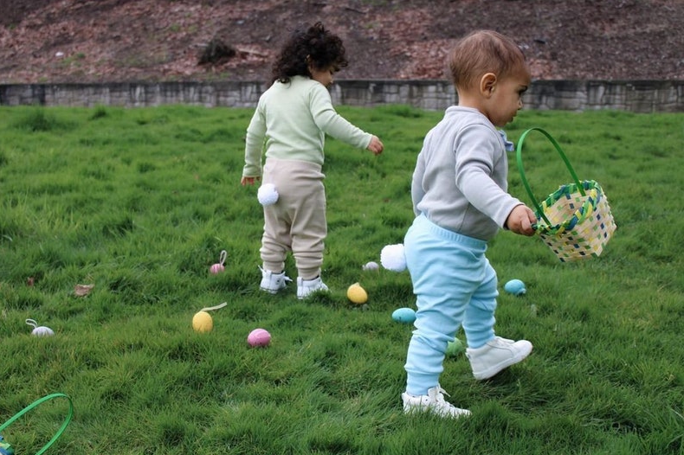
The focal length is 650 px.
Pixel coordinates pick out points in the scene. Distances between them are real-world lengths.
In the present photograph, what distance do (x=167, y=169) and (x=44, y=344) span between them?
3.64 m

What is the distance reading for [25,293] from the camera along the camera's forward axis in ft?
12.8

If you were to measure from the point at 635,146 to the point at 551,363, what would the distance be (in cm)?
589

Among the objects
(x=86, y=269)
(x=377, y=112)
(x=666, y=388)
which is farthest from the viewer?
(x=377, y=112)

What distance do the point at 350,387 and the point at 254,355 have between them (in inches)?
20.6

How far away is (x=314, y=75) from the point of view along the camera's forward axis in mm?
4024

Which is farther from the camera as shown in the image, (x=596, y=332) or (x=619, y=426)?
(x=596, y=332)

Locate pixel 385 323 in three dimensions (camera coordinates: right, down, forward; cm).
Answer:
(24, 53, 360)

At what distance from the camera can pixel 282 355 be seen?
3.21 metres

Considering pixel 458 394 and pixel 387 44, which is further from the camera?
pixel 387 44

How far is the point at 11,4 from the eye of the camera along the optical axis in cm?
1947

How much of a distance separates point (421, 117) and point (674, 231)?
5.50 m

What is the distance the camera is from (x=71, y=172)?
249 inches

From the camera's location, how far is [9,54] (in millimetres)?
17488

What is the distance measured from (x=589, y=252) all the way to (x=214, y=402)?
163 centimetres

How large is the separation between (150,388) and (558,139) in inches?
278

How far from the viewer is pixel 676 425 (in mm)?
2511

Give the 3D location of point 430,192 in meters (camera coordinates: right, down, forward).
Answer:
(0.36, -0.14, 2.64)

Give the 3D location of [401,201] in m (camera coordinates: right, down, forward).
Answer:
(0.57, -0.26, 6.25)

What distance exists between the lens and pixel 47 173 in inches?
249

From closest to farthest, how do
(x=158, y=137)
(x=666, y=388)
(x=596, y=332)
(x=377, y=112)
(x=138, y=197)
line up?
1. (x=666, y=388)
2. (x=596, y=332)
3. (x=138, y=197)
4. (x=158, y=137)
5. (x=377, y=112)

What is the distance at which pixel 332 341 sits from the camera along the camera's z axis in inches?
130

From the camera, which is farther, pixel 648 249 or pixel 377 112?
pixel 377 112
